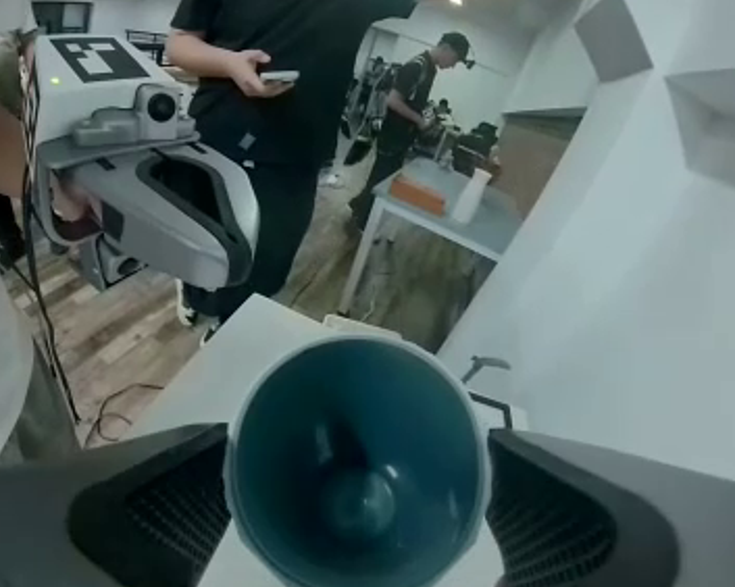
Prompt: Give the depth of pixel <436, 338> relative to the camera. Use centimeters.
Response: I'd say 200 cm.

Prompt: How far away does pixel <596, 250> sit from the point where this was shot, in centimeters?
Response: Its depth is about 71 cm.

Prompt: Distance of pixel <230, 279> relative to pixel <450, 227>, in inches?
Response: Estimated: 51 in.

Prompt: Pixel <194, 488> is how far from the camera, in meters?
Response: Close to 0.07 m.

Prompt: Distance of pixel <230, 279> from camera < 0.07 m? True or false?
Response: false

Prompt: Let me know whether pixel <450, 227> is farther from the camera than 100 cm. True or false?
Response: true

